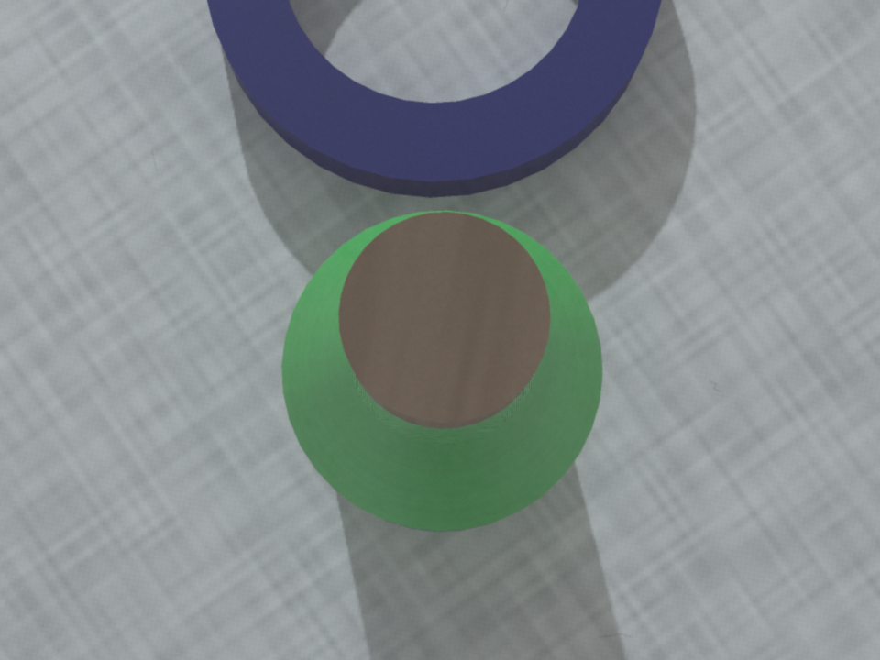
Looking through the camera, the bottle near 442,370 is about 0.288 m away.
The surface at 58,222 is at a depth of 0.523 m.
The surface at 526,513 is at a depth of 0.516 m.
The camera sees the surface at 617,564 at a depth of 0.515 m.
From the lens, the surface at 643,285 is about 0.522 m away.
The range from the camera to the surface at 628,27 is 0.504 m.
